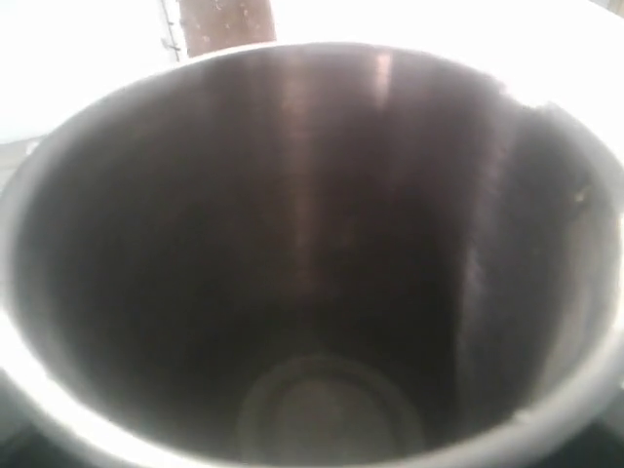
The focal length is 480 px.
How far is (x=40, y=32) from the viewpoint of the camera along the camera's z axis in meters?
0.469

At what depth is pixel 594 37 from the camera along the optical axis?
0.388m

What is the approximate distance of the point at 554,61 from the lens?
0.353 m

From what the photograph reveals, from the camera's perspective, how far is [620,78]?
33.1cm

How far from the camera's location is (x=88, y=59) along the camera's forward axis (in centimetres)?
41.3

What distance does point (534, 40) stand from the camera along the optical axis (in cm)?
38.6

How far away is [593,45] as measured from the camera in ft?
1.234

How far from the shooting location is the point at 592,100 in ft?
1.006
